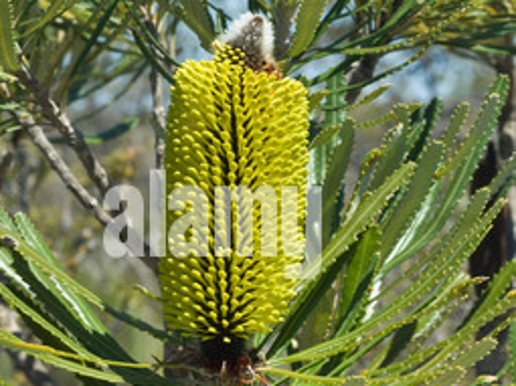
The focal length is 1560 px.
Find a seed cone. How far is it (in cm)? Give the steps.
Pixel: (233, 195)
Edge pixels: (225, 344), (241, 53)
Size in pixels = sqrt((241 - 225)^2 + (344 - 53)^2) = 291 px
Actual size: about 13.4 cm
Distance = focal length * actual size / size in pixels = 1560 * 13.4 / 291 = 71.8 cm
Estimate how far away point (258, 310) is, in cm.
73.0
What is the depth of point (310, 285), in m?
0.774
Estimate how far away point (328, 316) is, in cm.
78.7
